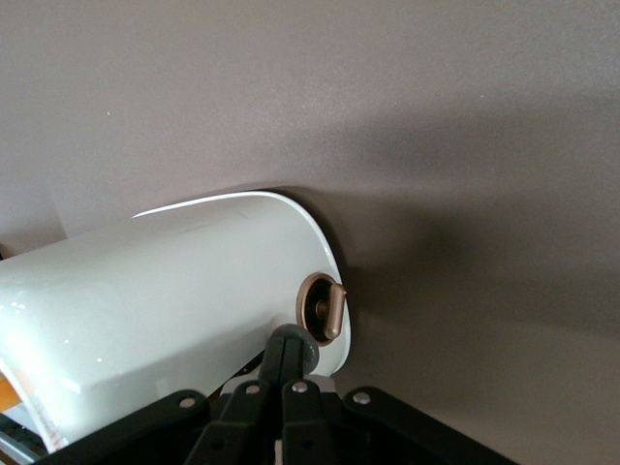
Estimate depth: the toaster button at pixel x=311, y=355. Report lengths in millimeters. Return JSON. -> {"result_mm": 158}
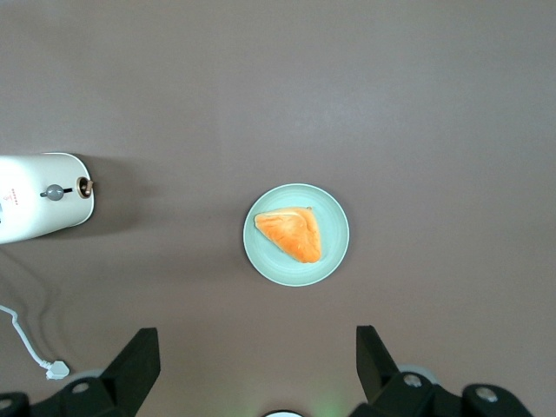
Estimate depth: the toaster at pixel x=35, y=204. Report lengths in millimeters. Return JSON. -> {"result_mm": 481}
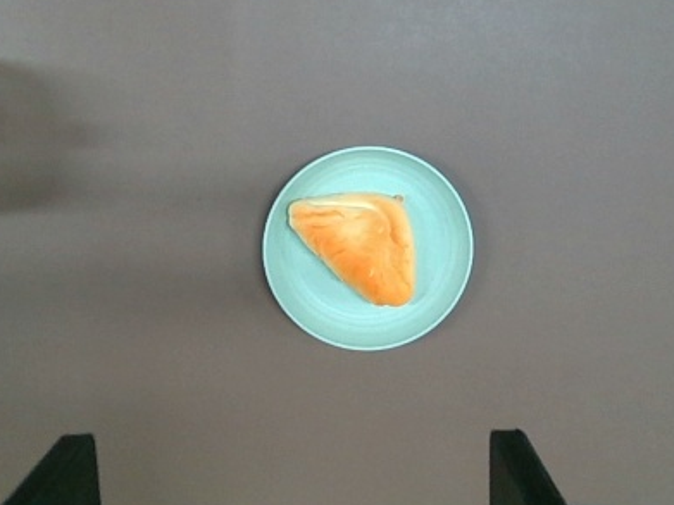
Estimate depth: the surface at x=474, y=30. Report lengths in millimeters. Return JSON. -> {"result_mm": 603}
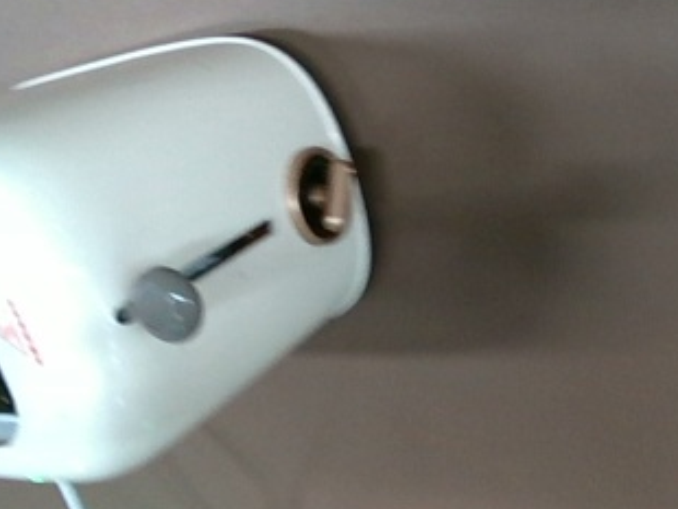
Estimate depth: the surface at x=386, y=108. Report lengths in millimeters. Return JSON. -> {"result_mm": 357}
